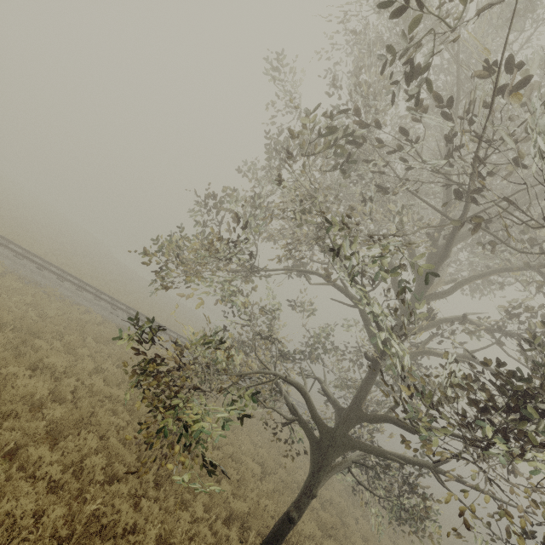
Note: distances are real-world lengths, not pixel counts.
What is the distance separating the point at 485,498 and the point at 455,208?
6.55m

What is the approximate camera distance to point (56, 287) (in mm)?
14641

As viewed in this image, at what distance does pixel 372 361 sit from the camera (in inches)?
295

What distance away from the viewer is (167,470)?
25.9ft

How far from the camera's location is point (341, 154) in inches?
207

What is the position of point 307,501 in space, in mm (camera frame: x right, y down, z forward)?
(920, 5974, 7094)

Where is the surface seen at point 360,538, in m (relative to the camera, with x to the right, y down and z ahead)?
(3.43, 10.35, 10.59)

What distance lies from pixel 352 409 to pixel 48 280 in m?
16.3

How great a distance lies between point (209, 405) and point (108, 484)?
315 cm

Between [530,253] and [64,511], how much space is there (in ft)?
30.0

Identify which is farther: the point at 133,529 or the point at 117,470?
the point at 117,470

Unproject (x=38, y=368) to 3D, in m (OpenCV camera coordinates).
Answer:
(-7.27, 2.98, 8.48)

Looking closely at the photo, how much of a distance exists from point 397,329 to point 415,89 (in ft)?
21.8

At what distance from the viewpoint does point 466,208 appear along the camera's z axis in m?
5.68

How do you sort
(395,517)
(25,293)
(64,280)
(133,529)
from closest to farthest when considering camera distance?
(133,529) < (395,517) < (25,293) < (64,280)

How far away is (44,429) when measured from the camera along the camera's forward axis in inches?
256

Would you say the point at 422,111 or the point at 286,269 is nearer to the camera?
the point at 422,111

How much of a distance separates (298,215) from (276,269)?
3.32 m

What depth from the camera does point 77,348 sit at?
10164 mm

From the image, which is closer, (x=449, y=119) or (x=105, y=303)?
(x=449, y=119)

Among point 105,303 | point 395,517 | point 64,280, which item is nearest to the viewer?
point 395,517

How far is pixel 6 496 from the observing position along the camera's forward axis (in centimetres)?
436
